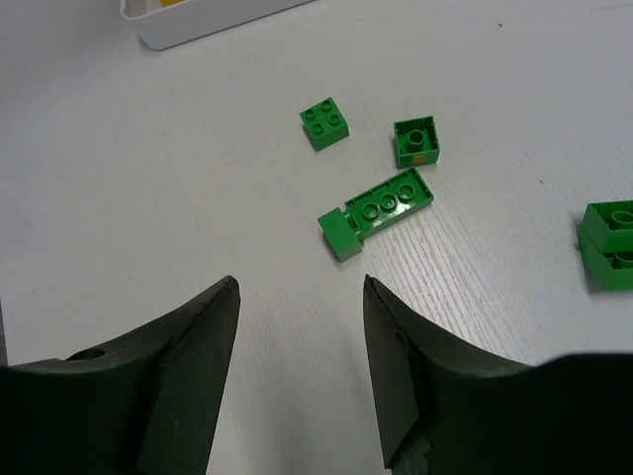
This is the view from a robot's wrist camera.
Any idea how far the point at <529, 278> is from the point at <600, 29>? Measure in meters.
0.224 meters
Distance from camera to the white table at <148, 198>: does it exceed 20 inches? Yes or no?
no
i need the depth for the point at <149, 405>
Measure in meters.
About 0.071 meters.
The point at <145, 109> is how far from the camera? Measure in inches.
Around 15.6 inches.
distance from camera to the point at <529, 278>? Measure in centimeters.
About 28.4 centimeters from the camera.
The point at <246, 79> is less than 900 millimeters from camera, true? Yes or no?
yes
